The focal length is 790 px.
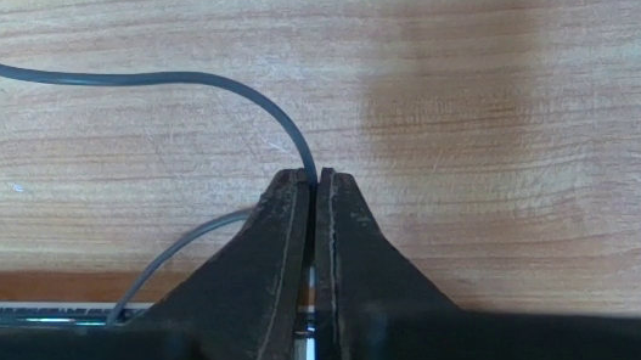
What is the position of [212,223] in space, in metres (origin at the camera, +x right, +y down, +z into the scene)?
(-0.026, 0.010, 0.193)

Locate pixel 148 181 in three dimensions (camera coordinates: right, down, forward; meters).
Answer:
(-0.042, 0.000, 0.193)

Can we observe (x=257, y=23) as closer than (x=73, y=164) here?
Yes

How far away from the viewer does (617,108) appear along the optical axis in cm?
16.2

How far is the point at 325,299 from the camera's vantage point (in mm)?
86

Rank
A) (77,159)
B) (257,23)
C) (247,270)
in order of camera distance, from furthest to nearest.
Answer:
1. (77,159)
2. (257,23)
3. (247,270)

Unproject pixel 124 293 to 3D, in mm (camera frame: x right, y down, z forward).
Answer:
(-51, 29, 205)

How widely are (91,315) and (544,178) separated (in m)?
0.110

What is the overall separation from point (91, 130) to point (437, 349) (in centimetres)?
17.1

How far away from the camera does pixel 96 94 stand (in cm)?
18.9

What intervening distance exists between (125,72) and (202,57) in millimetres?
20

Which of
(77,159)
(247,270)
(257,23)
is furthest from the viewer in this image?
(77,159)

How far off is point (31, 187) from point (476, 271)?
113mm

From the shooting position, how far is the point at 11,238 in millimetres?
208

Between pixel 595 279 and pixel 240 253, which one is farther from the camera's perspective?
pixel 595 279

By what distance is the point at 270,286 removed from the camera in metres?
0.090

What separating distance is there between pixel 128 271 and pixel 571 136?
0.371ft

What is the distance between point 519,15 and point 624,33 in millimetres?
21

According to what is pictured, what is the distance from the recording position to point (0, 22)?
189 millimetres

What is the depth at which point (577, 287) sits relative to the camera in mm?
177

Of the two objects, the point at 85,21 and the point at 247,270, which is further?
the point at 85,21

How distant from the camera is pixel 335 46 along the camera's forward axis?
172 mm

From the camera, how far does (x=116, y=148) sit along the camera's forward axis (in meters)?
0.192
